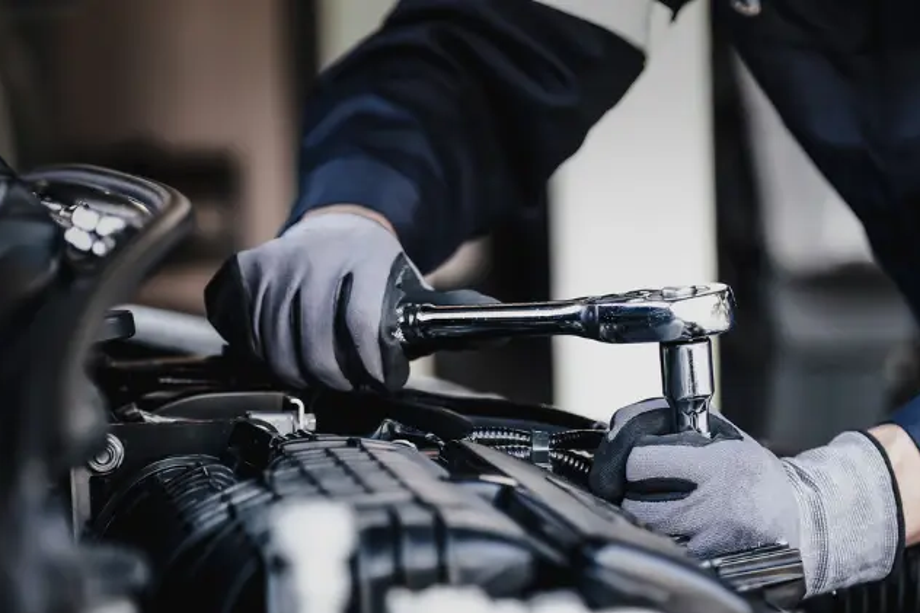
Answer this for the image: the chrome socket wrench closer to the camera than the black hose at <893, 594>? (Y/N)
Y
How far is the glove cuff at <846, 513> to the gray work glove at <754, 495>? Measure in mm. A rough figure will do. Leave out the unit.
96
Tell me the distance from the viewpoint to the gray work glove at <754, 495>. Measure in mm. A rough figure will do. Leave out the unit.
991
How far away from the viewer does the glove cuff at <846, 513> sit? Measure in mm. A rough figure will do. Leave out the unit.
1064
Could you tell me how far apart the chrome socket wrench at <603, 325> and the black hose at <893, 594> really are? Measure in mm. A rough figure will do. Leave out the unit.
291
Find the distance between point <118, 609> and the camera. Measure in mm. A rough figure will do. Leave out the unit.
723
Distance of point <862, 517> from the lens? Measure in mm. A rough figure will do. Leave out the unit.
1067
